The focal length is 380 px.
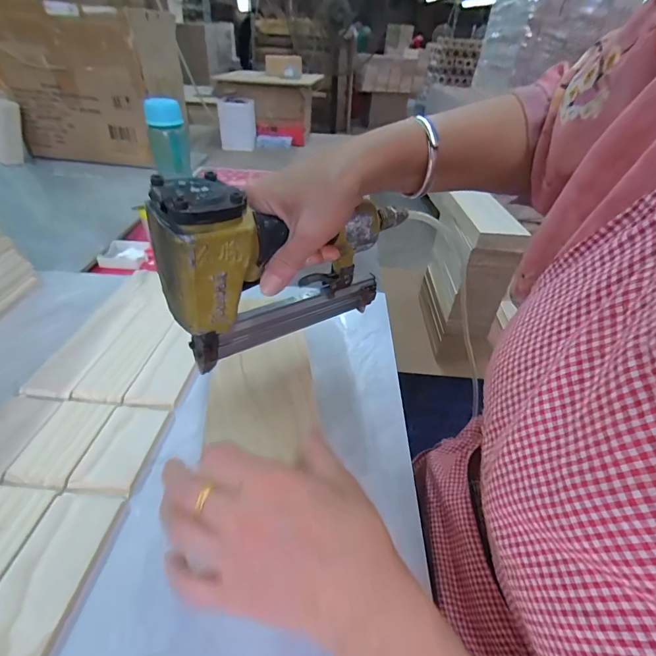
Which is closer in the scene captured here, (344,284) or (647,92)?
(647,92)

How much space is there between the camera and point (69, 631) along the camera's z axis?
0.849ft

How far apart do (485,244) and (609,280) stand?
1.979ft

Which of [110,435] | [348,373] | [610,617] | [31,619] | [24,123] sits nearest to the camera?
[610,617]

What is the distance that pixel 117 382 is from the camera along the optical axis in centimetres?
43.6

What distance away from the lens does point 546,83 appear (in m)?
0.306

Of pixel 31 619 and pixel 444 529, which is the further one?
pixel 444 529

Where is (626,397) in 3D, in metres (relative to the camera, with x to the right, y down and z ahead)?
(0.105, 0.024, 0.132)

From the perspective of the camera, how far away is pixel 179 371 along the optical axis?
45.8 centimetres

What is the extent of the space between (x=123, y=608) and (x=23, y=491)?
0.146 m

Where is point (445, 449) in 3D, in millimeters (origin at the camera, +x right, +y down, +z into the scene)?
(127, 131, 409)

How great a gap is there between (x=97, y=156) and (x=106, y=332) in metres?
0.876

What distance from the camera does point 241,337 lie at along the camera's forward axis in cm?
34.2

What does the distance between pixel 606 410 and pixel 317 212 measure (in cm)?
21.1

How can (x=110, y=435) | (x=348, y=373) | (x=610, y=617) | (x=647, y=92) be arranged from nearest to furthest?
(x=610, y=617) → (x=647, y=92) → (x=110, y=435) → (x=348, y=373)

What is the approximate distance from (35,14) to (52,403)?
102.3 centimetres

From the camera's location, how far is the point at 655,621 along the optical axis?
12.1 centimetres

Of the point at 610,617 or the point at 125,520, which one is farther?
the point at 125,520

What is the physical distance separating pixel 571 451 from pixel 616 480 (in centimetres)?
2.0

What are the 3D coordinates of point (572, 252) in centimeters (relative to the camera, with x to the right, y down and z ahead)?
(13.7, -4.2, 21.2)

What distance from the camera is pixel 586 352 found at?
0.160m

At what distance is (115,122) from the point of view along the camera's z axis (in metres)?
1.016

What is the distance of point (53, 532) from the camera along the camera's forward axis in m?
0.304
